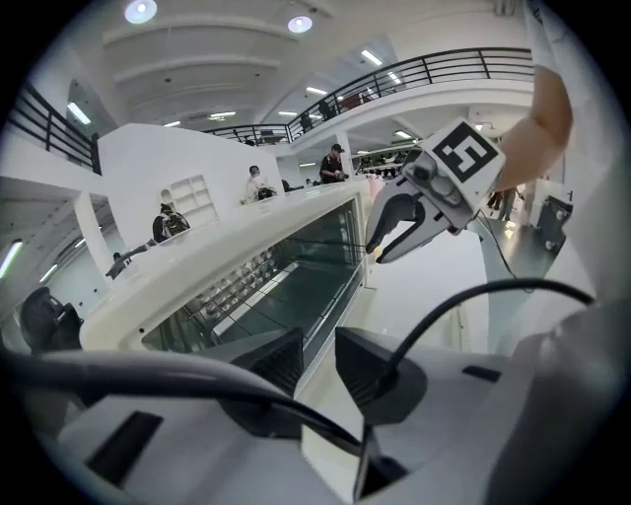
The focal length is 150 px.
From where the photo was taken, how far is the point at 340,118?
2991mm

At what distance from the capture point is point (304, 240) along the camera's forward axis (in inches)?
15.26

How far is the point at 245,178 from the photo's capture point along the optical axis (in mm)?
3026

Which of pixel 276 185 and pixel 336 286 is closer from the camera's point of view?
pixel 336 286

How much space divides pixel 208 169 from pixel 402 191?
3.674 m

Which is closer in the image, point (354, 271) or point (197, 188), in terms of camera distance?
point (354, 271)

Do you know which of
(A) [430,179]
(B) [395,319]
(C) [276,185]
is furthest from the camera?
(C) [276,185]

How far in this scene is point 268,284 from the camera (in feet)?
1.164

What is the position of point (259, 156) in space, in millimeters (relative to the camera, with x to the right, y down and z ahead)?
(-1422, -2416, 3178)

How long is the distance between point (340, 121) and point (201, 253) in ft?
15.073

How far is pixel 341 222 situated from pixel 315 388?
0.992 ft

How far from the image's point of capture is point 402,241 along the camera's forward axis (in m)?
0.170

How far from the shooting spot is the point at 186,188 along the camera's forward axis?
2.241 meters

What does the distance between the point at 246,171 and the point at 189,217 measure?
1639mm

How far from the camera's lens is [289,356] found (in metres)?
0.078

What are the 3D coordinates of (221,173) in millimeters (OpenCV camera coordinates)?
(-2055, -1726, 2642)

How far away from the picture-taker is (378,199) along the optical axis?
192 millimetres
